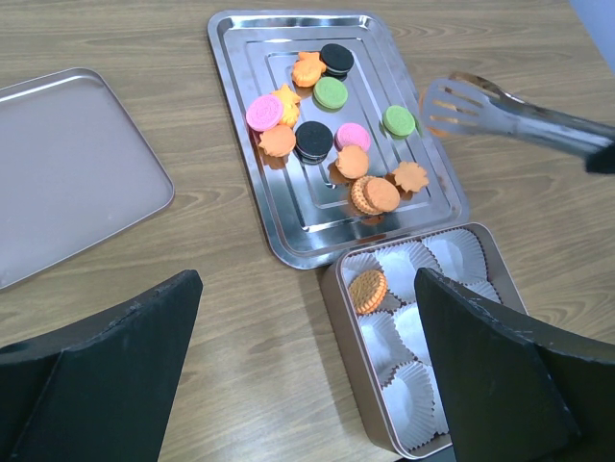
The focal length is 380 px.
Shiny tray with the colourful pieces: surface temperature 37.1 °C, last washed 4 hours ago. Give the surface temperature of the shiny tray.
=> 37.1 °C
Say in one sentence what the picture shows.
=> The picture shows cookie-like pieces on a metal tray beside an open container with liners, an empty tray and a pair of tongs, seen from above a wooden surface.
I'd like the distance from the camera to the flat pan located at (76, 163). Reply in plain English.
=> The range from the camera to the flat pan located at (76, 163) is 36.6 cm.
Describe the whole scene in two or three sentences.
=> A shiny metal tray on a wooden surface holds a scattering of colourful cookie-like pieces in orange, black, green, pink and yellow. Next to it is an open rectangular container with white paper-like liners and one tan cookie inside, and an empty flat tray lies to the left. Tongs with a slotted end reach in from the right, and dark gripper fingers show at the bottom.
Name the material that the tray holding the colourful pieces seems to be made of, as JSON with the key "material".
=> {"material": "metal"}
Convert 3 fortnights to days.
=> Three fortnights are 42 days.
